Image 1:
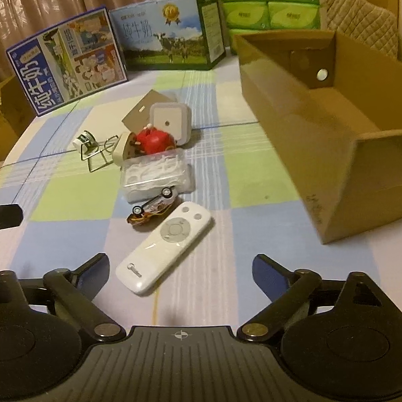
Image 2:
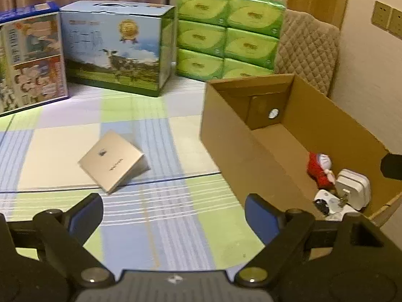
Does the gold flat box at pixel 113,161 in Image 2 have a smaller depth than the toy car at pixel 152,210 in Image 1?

no

